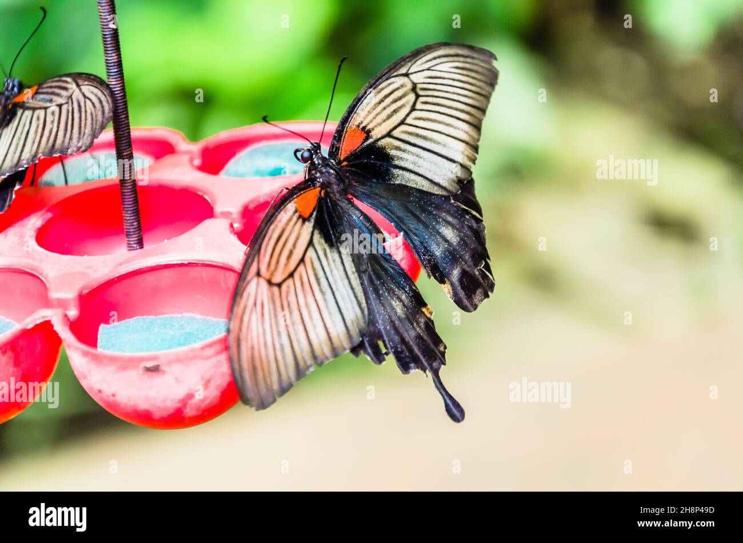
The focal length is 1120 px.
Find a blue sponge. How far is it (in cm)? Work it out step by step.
Pixel: (158, 332)
Edge pixels: (98, 340), (226, 325)
Span in pixels = sqrt((226 - 98)^2 + (340 - 325)^2) = 129 px
Physical span ≈ 3.6 cm
Distance = focal length * physical span / span in pixels = 1120 * 3.6 / 129 = 31.3 cm
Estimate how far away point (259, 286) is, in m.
0.30
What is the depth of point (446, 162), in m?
0.34
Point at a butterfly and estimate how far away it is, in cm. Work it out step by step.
Pixel: (364, 280)
Edge pixels: (264, 408), (478, 49)
Span in pixels = sqrt((478 - 264)^2 + (408 - 49)^2) = 418 px
Physical span ≈ 12.3 cm
Distance = focal length * physical span / span in pixels = 1120 * 12.3 / 418 = 33.0 cm
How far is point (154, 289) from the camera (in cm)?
32.4
